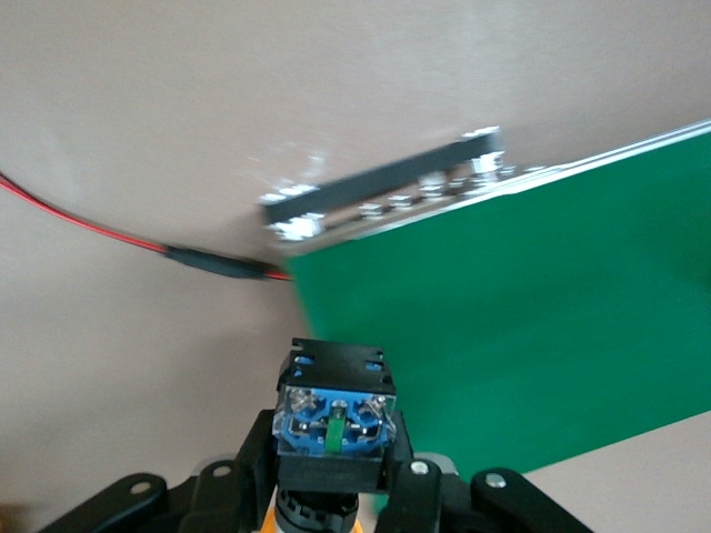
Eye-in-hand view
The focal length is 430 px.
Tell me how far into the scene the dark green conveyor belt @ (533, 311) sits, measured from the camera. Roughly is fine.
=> 20 centimetres or so.
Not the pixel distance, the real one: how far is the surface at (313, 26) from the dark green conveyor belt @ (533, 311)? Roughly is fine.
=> I'd say 18 centimetres.
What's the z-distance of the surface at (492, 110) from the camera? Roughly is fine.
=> I'd estimate 25 centimetres.
